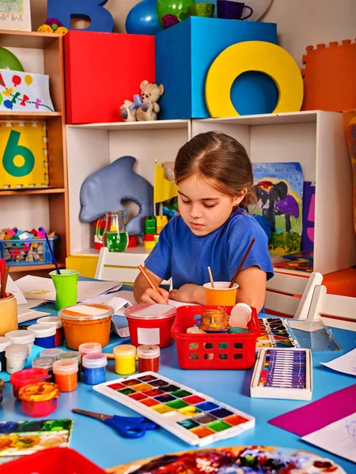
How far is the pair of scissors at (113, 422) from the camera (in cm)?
83.3
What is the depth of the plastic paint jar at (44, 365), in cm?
102.1
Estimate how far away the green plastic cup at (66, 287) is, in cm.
150.3
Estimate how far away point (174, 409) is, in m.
0.875
